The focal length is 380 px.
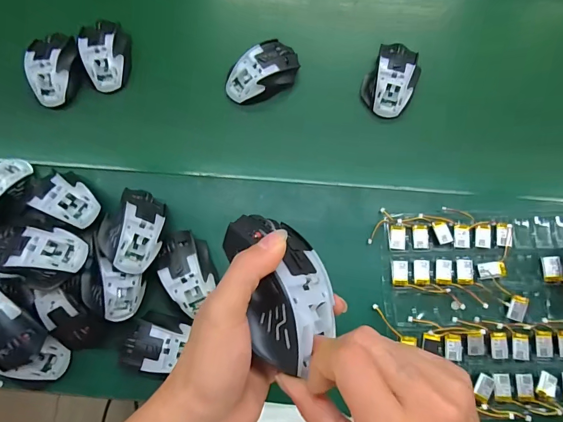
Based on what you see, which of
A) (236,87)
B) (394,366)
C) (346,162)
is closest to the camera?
(394,366)

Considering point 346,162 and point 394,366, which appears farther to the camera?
point 346,162

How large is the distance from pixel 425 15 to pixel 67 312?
26.77 inches

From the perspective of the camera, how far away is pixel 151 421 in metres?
0.209

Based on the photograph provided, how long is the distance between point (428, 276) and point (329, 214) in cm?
15.4

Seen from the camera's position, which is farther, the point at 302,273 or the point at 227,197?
the point at 227,197

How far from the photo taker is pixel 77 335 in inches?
18.64

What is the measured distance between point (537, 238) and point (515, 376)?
7.22 inches

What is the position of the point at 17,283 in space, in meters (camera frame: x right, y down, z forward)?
(-0.339, 0.093, 0.483)

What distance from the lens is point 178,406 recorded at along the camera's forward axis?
0.674 feet

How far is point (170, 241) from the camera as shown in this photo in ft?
1.628

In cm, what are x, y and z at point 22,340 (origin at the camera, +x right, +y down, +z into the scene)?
(-31.1, 15.5, 45.1)

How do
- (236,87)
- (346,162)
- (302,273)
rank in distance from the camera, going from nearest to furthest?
1. (302,273)
2. (236,87)
3. (346,162)

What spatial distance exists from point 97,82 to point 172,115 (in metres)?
0.169

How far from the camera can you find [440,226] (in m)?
0.508

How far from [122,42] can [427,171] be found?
638mm

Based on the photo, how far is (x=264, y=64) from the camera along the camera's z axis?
0.548 meters

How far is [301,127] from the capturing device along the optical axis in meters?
0.827

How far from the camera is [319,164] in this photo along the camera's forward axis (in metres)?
0.851

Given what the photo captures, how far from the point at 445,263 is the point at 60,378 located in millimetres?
531

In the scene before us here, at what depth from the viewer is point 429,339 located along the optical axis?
1.567 feet

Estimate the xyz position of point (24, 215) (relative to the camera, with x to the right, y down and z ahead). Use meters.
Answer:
(-0.363, 0.006, 0.530)

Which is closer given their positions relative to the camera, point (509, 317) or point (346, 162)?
point (509, 317)
